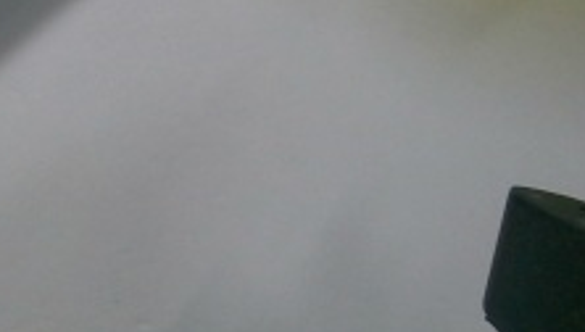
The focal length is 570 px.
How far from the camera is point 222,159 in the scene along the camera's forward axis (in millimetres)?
173

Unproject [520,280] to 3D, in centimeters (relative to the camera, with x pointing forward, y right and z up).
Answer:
(9.4, 3.5, -1.8)

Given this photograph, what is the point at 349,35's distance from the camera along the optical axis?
0.20 meters

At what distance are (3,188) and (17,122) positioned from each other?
26 mm

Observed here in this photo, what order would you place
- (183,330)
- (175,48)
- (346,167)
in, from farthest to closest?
(175,48) > (346,167) > (183,330)

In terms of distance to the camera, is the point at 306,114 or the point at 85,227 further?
the point at 306,114

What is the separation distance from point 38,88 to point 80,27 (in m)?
0.03

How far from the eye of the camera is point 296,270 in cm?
15.4

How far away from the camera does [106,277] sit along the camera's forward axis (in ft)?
0.49

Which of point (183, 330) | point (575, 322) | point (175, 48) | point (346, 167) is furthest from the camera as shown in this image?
point (175, 48)

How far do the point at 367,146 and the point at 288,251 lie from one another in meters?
0.04

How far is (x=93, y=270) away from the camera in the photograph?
0.15 metres

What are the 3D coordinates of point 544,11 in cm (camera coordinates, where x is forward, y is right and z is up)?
(21.1, 8.1, 5.0)

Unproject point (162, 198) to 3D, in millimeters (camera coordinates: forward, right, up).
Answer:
(164, -38, -10)

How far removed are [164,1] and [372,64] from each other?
0.08 m

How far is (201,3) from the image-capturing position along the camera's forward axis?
21.1 cm

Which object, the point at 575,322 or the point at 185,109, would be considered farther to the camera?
the point at 185,109

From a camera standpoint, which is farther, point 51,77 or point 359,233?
point 51,77

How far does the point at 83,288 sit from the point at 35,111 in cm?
6.8

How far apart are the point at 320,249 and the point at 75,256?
0.07 meters

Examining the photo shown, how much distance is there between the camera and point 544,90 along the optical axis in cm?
19.2

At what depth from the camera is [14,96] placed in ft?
0.60

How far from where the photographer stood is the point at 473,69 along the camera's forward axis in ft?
0.64
